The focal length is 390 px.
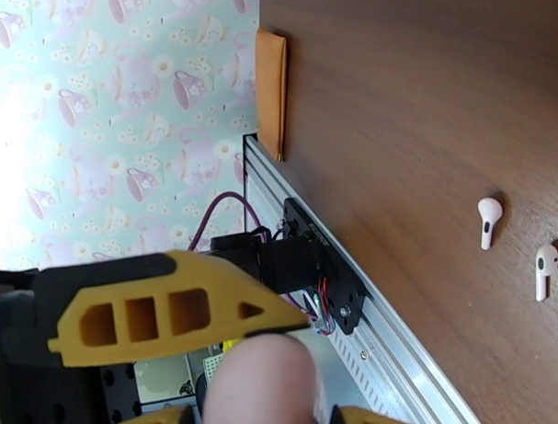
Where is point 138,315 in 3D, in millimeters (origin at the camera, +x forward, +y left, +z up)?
(87, 34, -25)

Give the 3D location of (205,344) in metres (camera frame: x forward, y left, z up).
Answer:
(0.085, 0.017, -0.030)

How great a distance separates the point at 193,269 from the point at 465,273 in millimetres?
202

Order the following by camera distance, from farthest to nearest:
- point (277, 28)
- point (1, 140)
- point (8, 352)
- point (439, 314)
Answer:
point (1, 140)
point (277, 28)
point (439, 314)
point (8, 352)

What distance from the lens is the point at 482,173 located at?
0.674ft

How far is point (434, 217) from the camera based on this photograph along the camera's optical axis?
0.256 metres

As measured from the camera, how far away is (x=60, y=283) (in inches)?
3.28

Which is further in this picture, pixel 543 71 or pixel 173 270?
pixel 543 71

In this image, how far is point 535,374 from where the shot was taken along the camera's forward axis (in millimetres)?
170

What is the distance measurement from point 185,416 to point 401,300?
259mm

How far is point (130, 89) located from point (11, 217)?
33.1 cm

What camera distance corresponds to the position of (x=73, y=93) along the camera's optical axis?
0.544m

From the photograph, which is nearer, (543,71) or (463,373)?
(543,71)

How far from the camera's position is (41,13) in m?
0.459

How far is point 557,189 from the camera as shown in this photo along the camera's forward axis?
15.4cm

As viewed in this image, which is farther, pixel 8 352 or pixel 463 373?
pixel 463 373

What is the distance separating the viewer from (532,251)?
0.175 meters

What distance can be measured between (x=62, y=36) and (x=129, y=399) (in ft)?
1.920

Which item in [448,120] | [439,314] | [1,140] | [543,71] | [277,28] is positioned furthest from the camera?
[1,140]

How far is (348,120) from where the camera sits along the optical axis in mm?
345

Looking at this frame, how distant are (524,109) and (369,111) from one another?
0.523 feet

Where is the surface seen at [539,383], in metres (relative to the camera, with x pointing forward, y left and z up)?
(0.166, -0.153, -0.097)

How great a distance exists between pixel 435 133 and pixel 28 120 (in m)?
0.609
